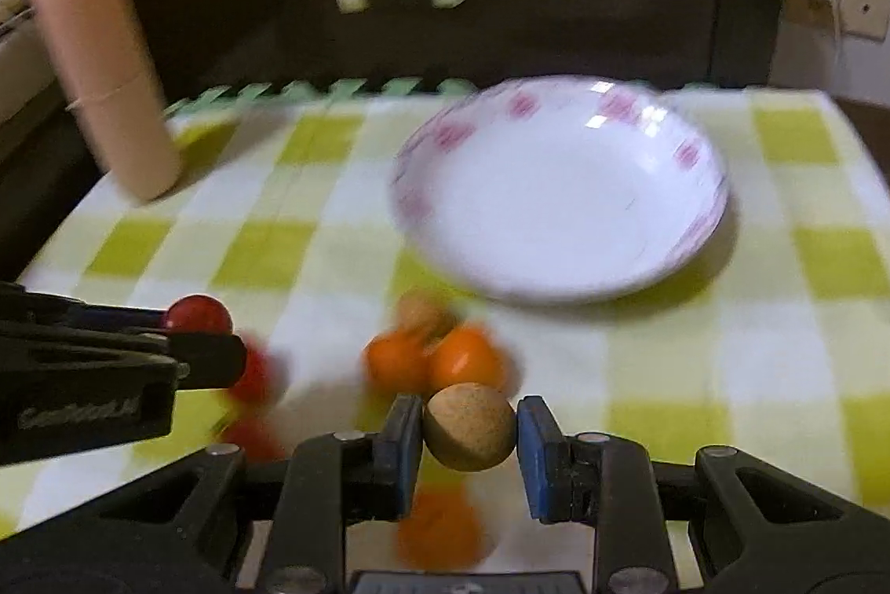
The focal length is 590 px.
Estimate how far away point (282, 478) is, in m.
0.086
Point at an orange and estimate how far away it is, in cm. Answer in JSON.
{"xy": [442, 526], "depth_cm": 20.0}
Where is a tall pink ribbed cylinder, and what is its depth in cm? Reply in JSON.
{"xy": [103, 70], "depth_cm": 31.1}
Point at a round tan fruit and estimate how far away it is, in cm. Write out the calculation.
Position in the image: (469, 427)
Edge pixels: (469, 383), (469, 472)
Size in the image = 472 - 383 = 89 px
True size ≈ 2.2 cm
Distance = focal length · true size / size in the image = 590 · 2.2 / 89 = 14.6 cm
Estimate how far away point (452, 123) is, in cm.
36.2
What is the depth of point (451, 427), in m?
0.135
